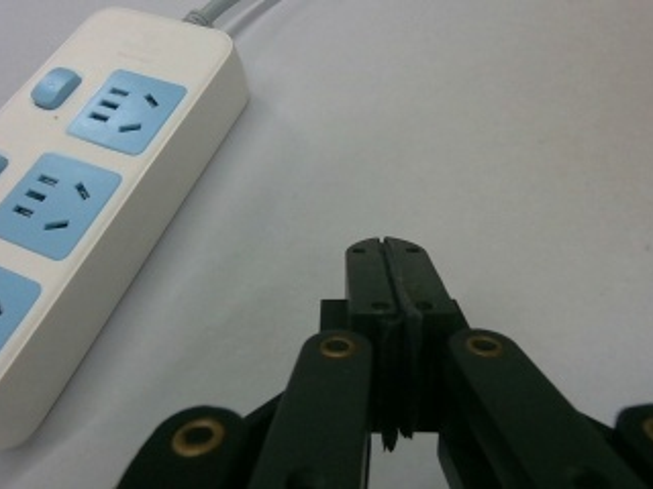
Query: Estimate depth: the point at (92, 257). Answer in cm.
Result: 14.2
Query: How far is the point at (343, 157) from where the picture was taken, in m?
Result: 0.184
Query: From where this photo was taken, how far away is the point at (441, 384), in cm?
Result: 7.8
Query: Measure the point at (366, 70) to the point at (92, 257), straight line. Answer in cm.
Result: 14.0
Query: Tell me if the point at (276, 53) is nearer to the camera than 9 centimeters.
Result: No
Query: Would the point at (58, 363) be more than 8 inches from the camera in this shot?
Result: No
